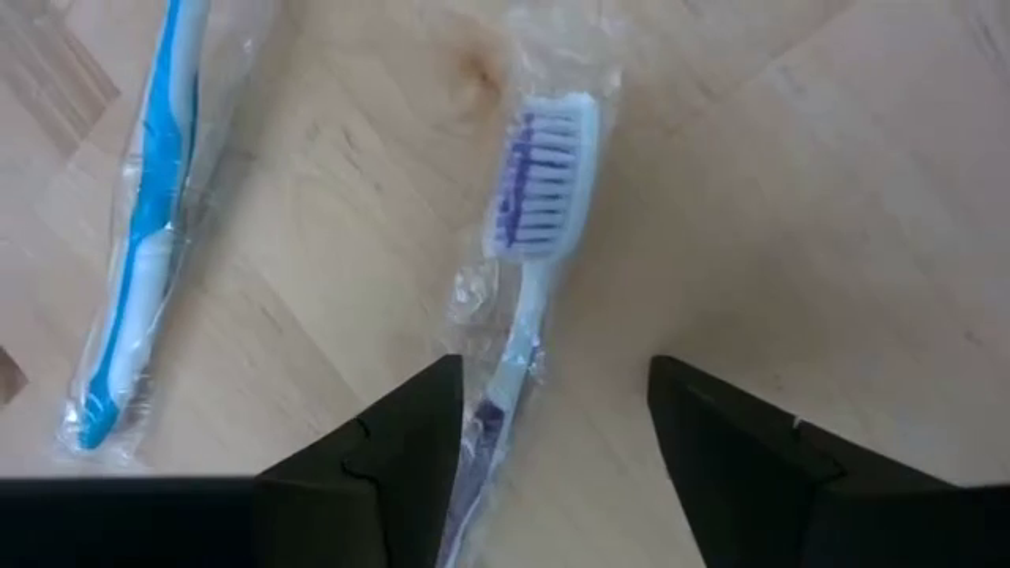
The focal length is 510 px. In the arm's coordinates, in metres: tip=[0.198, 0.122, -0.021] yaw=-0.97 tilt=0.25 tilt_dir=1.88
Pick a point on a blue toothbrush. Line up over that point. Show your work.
Blue toothbrush: pixel (134, 270)
Going straight down, the gripper lands at: (556, 372)
Offset right in the picture ~ -0.089 m
Offset up in the picture ~ 0.021 m
Picture right, in the arm's axes = (cos(yaw), sin(yaw)) = (cos(-0.97), sin(-0.97)) = (0.565, -0.825)
Picture up, in the arm's axes = (-sin(yaw), cos(yaw)) = (0.825, 0.565)
Move = offset right * picture right + offset up * picture up = -0.089 * (0.565, -0.825) + 0.021 * (0.825, 0.565) = (-0.033, 0.085) m
Goal = tip + move = (0.198, 0.122) + (-0.033, 0.085) = (0.165, 0.207) m
Length of the move = sqrt((-0.033)**2 + 0.085**2) = 0.091 m
Lined up already (within 0.02 m)? 0.091 >= 0.02, so no
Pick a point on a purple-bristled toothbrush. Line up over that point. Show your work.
Purple-bristled toothbrush: pixel (534, 289)
Going straight down, the gripper lands at: (556, 372)
Offset right in the picture ~ -0.003 m
Offset up in the picture ~ 0.022 m
Picture right, in the arm's axes = (cos(yaw), sin(yaw)) = (cos(-0.97), sin(-0.97)) = (0.565, -0.825)
Picture up, in the arm's axes = (-sin(yaw), cos(yaw)) = (0.825, 0.565)
Move = offset right * picture right + offset up * picture up = -0.003 * (0.565, -0.825) + 0.022 * (0.825, 0.565) = (0.016, 0.015) m
Goal = tip + move = (0.198, 0.122) + (0.016, 0.015) = (0.214, 0.137) m
Length of the move = sqrt(0.016**2 + 0.015**2) = 0.022 m
Lined up already (within 0.02 m)? 0.022 >= 0.02, so no
